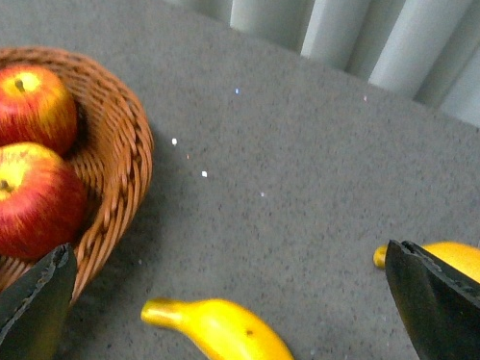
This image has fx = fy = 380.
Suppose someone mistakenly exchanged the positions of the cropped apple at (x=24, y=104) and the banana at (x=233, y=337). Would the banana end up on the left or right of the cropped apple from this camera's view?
left

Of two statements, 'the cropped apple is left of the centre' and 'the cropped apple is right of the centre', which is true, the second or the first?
the first

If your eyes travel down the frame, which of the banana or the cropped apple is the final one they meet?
the banana

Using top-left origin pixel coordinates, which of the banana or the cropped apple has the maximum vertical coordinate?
the banana

